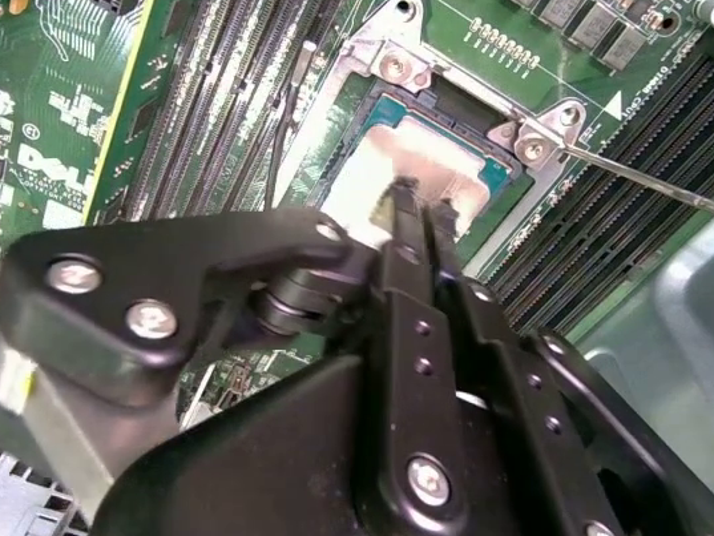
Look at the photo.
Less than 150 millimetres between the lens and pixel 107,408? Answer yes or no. Yes.
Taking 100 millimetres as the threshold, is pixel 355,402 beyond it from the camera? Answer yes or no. No.
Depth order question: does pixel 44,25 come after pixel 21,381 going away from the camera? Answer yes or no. Yes.
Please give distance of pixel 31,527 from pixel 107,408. Roughly 221 millimetres.
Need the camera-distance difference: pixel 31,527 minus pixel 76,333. Roughly 168 millimetres.
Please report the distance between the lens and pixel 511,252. Roughly 178 millimetres.
